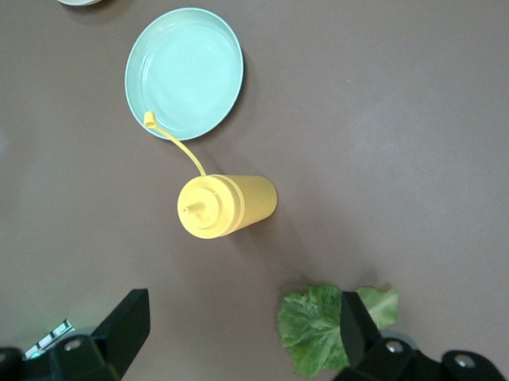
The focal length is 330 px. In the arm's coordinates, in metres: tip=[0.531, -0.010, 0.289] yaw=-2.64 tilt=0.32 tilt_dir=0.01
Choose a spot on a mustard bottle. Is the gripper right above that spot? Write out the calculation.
Mustard bottle: at (227, 205)
Where the gripper would land: (320, 229)
Gap right in the picture ≈ -0.066 m
Gap up in the picture ≈ 0.041 m
Picture right, in the arm's axes = (cos(yaw), sin(yaw)) = (cos(-2.64), sin(-2.64)) = (-0.877, -0.481)
Picture up, in the arm's axes = (-sin(yaw), cos(yaw)) = (0.481, -0.877)
Move = gap right × picture right + gap up × picture up = -0.066 × (-0.877, -0.481) + 0.041 × (0.481, -0.877) = (0.078, -0.004) m
Goal = tip + move = (0.531, -0.010) + (0.078, -0.004) = (0.609, -0.014) m
Distance to move = √(0.078² + (-0.004)²) = 0.078 m
Lined up (within 0.02 m)? 0.078 ≥ 0.02, so no
